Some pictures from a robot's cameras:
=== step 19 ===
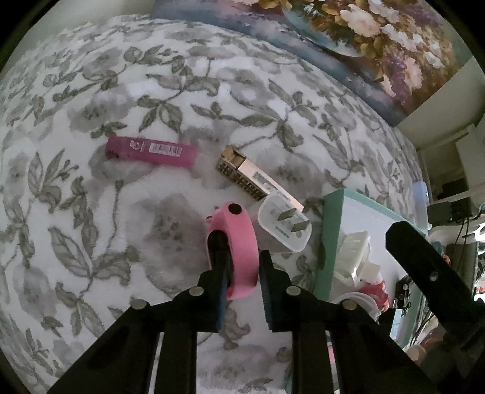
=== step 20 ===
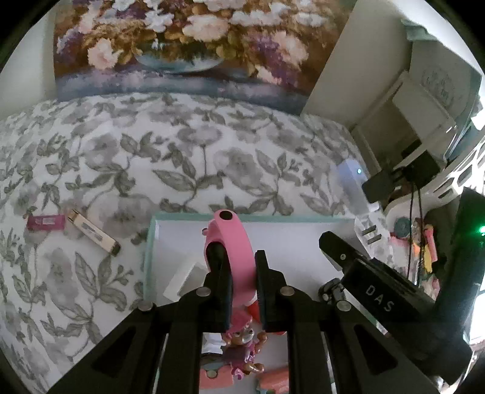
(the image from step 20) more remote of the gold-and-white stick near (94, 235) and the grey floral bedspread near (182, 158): The grey floral bedspread.
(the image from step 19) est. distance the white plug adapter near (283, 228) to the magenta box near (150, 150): 116 millimetres.
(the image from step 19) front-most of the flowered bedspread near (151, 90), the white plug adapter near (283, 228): The white plug adapter.
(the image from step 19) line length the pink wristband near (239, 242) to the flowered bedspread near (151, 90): 176 millimetres.
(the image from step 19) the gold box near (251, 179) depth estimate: 142 millimetres.
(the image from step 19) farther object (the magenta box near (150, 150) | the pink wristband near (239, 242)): The magenta box.
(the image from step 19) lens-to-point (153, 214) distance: 132 millimetres.
